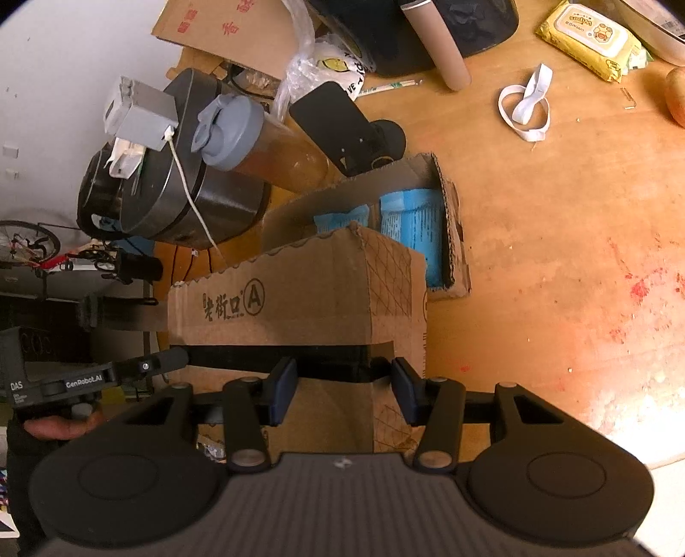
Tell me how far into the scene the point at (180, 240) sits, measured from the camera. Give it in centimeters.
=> 45.5 cm
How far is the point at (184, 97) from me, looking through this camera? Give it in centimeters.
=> 33.9 cm
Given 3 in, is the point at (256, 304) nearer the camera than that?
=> no
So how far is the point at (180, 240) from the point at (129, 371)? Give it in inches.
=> 12.3 in
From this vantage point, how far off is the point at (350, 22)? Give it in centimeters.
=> 27.6 cm
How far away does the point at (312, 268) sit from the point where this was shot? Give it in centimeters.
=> 14.0 cm
